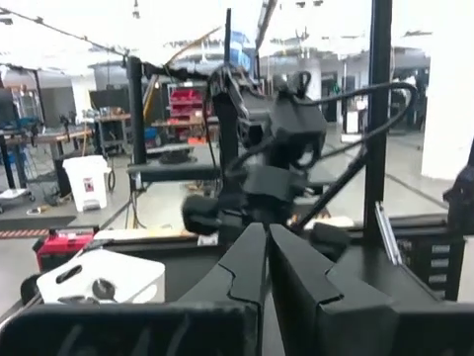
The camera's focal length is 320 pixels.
Length of the white bin near (86, 168) (longest side)? I need it in meters. Number only. -> 0.58
would the white bin near (86, 168) be more than 0.17m across
True or false? -> true
